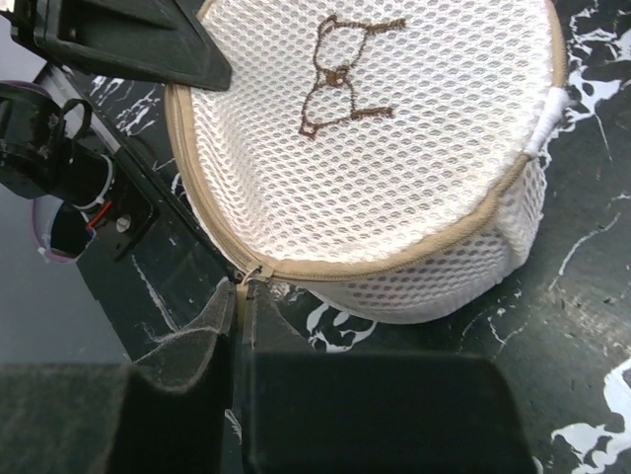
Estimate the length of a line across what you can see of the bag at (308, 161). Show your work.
Physical span ~ 13.6 cm
Edge pixels: (176, 161), (536, 161)
Apparent span = 536 - 176 = 360 px
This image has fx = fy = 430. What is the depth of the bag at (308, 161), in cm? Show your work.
Distance from the camera = focal length * physical span / apparent span = 430 * 13.6 / 360 = 16.2 cm
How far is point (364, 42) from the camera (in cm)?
16.9
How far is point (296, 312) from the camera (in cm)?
31.1
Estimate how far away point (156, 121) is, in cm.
47.1
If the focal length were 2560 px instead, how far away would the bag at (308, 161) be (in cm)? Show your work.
Distance from the camera = focal length * physical span / apparent span = 2560 * 13.6 / 360 = 96.7 cm
